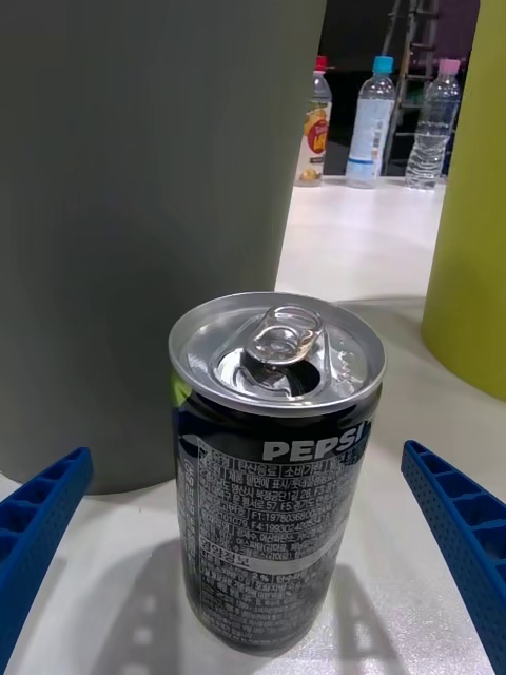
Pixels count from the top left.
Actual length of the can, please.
11.4 cm
